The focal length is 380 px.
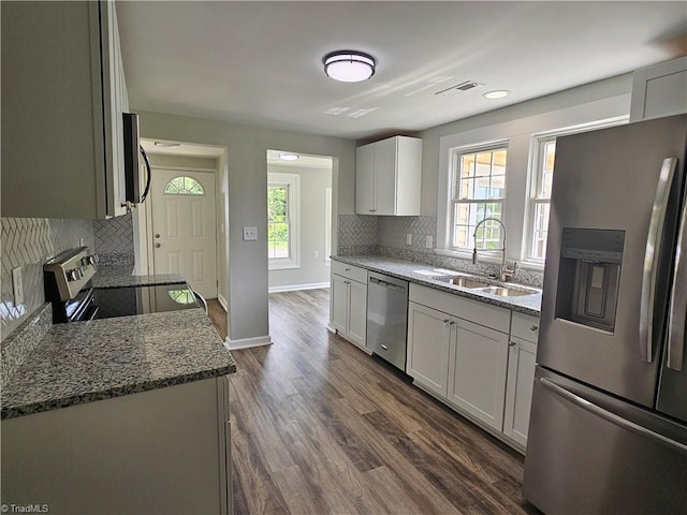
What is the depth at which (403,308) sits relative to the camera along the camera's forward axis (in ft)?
10.1

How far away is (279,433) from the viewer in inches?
93.7

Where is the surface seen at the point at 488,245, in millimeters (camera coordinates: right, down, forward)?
(1242, -105, 3221)

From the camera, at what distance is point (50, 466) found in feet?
3.28

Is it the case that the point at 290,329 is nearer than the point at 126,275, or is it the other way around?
the point at 126,275

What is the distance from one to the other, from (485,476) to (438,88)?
7.66 ft

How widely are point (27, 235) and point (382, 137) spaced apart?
11.2 feet

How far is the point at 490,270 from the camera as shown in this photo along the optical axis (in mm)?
3082

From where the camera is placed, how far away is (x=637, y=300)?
138 centimetres

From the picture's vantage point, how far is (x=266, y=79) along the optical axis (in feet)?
7.72

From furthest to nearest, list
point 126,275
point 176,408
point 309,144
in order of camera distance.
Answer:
1. point 309,144
2. point 126,275
3. point 176,408

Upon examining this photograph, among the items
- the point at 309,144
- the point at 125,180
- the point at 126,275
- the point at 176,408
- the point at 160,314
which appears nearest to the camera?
the point at 176,408

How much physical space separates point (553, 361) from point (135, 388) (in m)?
1.65

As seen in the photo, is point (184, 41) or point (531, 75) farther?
point (531, 75)

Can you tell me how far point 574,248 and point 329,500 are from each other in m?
1.63

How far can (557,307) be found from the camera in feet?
5.47

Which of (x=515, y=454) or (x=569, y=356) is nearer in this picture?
(x=569, y=356)

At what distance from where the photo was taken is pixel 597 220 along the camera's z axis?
4.96 feet

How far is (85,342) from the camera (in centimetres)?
138

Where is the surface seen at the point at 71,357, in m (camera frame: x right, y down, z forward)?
(-0.89, 0.33, 1.24)

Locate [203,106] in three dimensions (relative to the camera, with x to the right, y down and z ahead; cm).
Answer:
(-111, -120, 300)

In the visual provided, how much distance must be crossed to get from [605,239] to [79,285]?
2.32 m

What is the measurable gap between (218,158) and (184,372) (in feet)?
16.0
